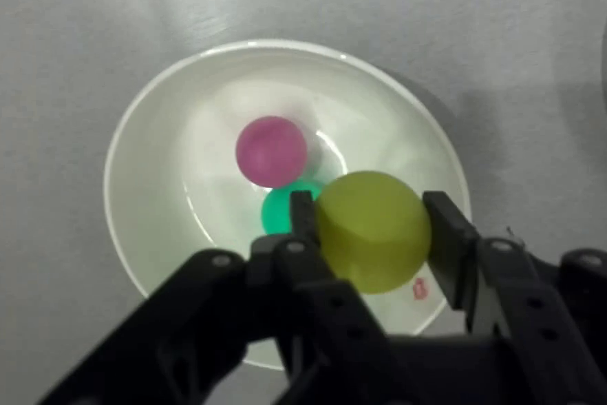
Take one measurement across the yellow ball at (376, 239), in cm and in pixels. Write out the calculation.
Physical size ≈ 4.1 cm
Opposite edges: (362, 171), (388, 291)
Apparent size = √((388 - 362)² + (291 - 171)²) = 123 px
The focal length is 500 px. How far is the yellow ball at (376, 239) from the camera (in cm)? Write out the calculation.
Distance = focal length × physical size / apparent size = 500 × 4.1 / 123 = 16.7 cm
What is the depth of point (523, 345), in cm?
8.5
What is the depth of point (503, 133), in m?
0.280
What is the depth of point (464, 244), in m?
0.133
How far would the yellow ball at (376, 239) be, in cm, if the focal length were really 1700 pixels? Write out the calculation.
Distance = focal length × physical size / apparent size = 1700 × 4.1 / 123 = 56.7 cm
